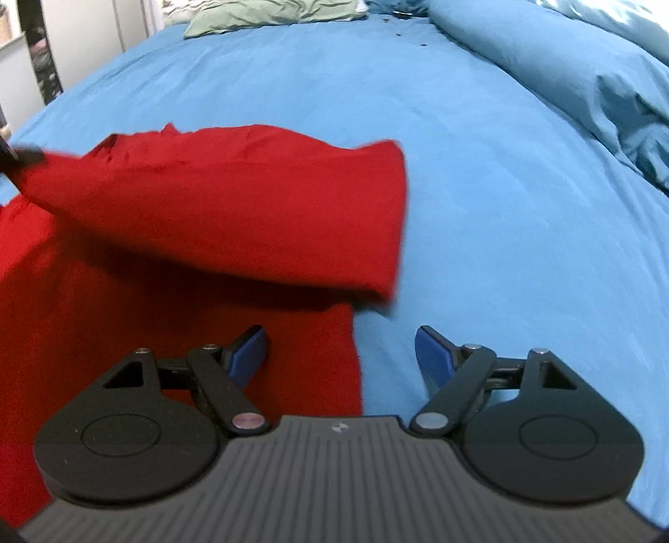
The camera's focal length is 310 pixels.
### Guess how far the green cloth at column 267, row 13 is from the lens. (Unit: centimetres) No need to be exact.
68

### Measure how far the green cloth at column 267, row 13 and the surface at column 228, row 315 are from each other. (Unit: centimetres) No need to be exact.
96

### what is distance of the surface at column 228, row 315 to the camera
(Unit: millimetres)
152

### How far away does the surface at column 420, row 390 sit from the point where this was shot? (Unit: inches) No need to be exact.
5

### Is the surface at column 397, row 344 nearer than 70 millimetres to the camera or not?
No

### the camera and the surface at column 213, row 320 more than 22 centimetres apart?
No

